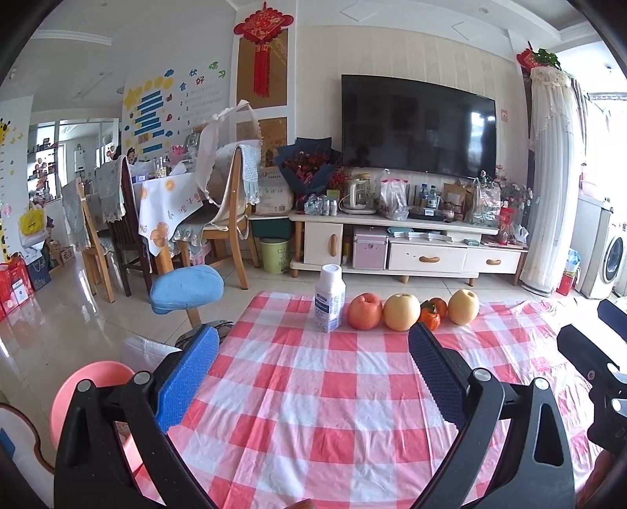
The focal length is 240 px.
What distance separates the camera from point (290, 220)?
1608 millimetres

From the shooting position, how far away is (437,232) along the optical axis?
1.503 m

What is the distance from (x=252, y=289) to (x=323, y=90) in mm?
1515

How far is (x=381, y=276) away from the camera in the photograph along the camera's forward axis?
169.7 centimetres

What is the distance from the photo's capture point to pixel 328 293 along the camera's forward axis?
454mm

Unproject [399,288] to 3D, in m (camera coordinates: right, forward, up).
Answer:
(0.562, 1.534, -0.196)

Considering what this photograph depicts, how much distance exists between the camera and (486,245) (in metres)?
1.404

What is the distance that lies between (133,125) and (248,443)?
289.6 centimetres

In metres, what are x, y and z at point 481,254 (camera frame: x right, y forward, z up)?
(1.174, 1.418, 0.030)

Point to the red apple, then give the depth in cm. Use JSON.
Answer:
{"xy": [365, 311], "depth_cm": 47.1}

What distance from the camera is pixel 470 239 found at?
144.2 centimetres

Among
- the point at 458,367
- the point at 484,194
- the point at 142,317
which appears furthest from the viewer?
the point at 484,194

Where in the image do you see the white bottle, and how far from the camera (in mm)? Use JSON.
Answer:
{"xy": [329, 298], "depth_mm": 455}

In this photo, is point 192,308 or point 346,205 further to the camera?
point 346,205

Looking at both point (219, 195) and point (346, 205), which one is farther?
point (346, 205)

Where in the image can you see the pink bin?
(62, 406)

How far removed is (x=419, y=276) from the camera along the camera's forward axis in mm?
1681

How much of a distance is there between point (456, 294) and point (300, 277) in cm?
129.6

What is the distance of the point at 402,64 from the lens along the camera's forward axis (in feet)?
4.194

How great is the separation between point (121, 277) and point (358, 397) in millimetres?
1786
